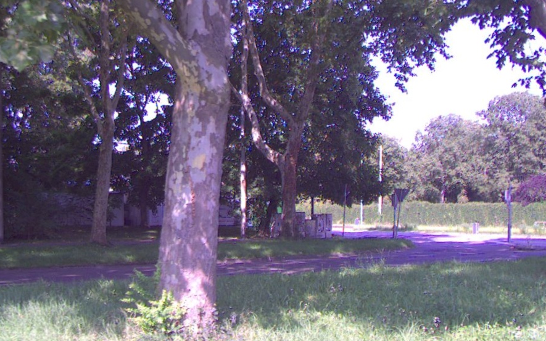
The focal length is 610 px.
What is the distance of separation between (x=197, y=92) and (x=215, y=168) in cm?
73

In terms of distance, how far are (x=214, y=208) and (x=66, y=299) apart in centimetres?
283

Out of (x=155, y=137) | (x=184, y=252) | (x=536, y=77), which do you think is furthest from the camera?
(x=155, y=137)

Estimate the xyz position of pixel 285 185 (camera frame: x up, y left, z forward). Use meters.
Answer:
(-0.70, -0.56, 29.51)

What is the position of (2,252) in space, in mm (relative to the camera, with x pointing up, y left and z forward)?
(-2433, 8400, 17951)

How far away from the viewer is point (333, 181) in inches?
1429

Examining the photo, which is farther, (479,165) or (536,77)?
(479,165)

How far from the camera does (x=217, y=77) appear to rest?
5816 mm

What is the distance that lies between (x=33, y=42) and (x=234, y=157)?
30.8 metres

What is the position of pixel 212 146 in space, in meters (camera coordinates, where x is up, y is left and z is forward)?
(0.23, 0.61, 5.98)

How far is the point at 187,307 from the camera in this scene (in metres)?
5.81

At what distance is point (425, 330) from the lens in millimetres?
6365

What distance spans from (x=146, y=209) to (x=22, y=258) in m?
28.3

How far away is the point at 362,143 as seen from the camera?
1352 inches

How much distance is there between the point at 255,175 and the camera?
33273 mm

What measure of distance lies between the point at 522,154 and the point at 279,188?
54.3 metres

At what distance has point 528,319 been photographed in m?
6.82

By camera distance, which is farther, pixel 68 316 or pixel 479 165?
pixel 479 165

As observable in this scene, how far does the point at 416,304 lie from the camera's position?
763 cm

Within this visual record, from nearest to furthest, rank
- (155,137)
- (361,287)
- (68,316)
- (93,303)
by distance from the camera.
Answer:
(68,316), (93,303), (361,287), (155,137)

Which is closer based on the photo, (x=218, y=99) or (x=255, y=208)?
(x=218, y=99)

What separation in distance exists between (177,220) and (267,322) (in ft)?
5.72

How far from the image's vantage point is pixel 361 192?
114 ft
